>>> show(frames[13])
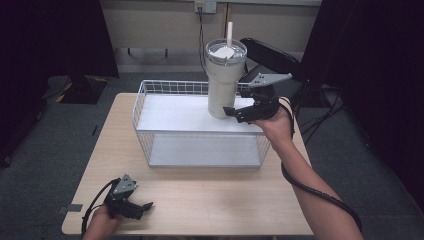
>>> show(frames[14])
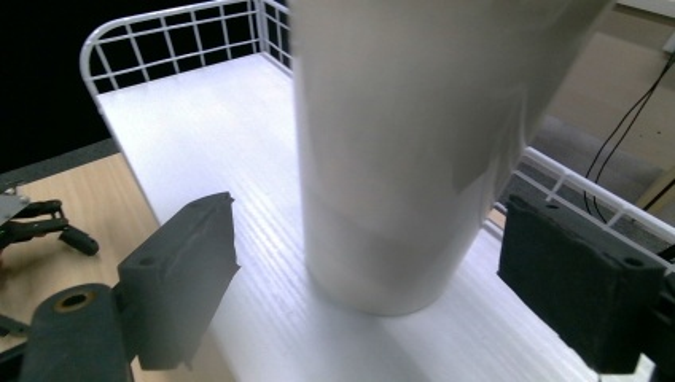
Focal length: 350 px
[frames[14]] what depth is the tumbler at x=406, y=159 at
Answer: 102 mm
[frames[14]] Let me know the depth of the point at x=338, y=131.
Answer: 107 mm
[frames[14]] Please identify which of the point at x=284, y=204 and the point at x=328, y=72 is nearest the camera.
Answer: The point at x=328, y=72
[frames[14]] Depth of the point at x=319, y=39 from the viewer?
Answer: 95 mm
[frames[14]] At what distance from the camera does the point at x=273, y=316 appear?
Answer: 155 mm
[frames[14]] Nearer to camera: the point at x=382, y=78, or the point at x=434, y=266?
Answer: The point at x=382, y=78
